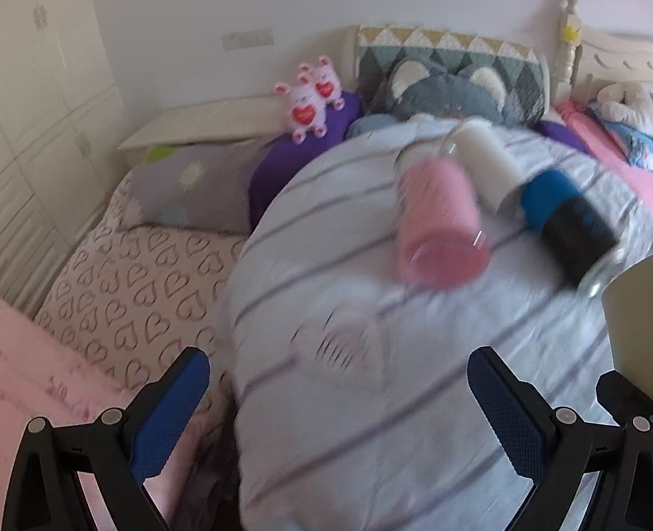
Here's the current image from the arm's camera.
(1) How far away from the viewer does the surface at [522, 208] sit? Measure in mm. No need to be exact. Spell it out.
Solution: Two hundred sixty-one millimetres
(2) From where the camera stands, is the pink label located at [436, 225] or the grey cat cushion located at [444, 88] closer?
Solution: The pink label
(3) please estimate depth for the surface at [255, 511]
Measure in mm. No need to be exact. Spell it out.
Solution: One hundred sixty-one millimetres
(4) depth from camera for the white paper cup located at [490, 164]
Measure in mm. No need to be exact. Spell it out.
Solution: Two hundred sixty-two millimetres
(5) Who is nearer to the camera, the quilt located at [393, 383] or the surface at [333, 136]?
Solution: The quilt located at [393, 383]
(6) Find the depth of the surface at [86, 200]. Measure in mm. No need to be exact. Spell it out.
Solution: One thousand three hundred fifty-two millimetres
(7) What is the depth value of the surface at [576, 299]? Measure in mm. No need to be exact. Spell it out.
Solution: Two hundred six millimetres
